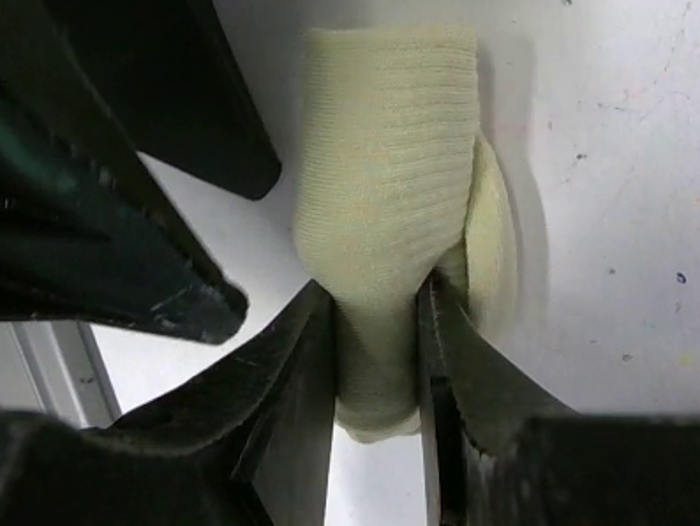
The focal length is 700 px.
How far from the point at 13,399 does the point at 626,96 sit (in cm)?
22.9

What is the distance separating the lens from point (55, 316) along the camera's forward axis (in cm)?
12.5

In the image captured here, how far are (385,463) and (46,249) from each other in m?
0.11

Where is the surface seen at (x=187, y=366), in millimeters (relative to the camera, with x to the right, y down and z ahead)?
(-47, 30, 209)

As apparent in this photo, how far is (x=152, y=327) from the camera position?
0.13m

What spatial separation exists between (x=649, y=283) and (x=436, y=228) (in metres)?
0.05

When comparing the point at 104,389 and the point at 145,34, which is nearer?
the point at 145,34

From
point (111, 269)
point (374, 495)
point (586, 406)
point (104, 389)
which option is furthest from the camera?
point (104, 389)

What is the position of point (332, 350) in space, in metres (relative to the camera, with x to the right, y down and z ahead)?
(-0.003, 0.016, 0.131)

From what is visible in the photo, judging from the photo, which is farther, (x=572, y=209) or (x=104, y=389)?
(x=104, y=389)

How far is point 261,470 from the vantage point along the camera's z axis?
73 millimetres

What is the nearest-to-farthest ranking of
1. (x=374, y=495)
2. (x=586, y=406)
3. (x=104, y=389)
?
(x=586, y=406) → (x=374, y=495) → (x=104, y=389)

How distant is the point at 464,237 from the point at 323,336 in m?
0.03

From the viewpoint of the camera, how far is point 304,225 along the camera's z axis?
12.7cm

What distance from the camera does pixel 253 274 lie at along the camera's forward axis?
0.599 feet

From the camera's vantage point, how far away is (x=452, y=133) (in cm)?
11.9

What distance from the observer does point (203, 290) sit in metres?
0.12

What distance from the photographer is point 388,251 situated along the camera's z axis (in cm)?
12.2

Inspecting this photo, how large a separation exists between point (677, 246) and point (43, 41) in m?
0.11

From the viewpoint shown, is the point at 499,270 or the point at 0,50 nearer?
the point at 0,50

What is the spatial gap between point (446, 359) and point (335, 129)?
4.4 centimetres

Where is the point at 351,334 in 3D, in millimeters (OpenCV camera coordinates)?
(1, 13, 130)

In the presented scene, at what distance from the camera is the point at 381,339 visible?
0.426 feet
